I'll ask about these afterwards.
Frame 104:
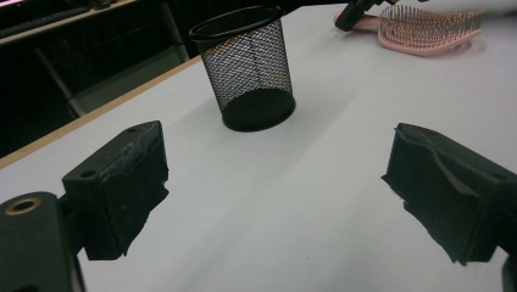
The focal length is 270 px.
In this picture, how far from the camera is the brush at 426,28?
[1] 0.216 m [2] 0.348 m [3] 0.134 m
[2] 0.348 m
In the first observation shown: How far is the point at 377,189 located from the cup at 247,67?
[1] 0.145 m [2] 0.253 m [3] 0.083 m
[1] 0.145 m
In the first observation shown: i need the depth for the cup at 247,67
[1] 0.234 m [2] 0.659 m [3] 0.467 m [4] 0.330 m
[1] 0.234 m
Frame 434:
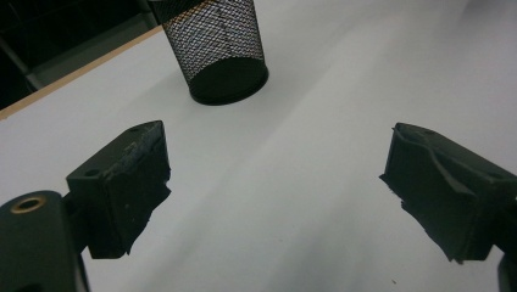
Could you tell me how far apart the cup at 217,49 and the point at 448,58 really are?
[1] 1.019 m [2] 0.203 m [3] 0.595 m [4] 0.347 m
[2] 0.203 m
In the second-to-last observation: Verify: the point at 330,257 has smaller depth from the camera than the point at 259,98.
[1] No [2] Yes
[2] Yes
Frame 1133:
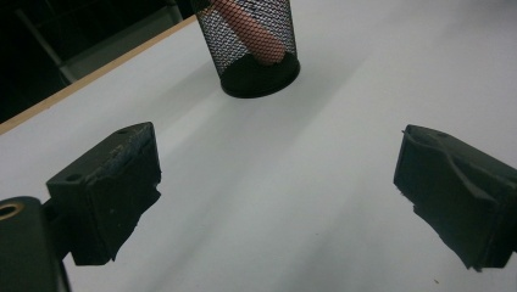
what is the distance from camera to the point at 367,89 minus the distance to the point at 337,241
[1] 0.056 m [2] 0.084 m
[2] 0.084 m
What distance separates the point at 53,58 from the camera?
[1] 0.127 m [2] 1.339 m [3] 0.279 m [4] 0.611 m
[2] 1.339 m
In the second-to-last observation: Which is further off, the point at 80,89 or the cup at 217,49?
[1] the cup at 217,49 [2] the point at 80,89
[2] the point at 80,89
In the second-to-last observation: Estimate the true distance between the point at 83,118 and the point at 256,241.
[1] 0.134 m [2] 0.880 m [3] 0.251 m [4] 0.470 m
[3] 0.251 m
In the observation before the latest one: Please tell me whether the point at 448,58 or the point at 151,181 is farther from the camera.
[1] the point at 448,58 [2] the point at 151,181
[1] the point at 448,58
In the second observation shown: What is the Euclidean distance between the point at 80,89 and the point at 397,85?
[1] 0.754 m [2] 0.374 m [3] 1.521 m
[2] 0.374 m
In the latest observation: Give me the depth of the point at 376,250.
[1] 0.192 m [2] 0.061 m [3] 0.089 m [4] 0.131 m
[4] 0.131 m
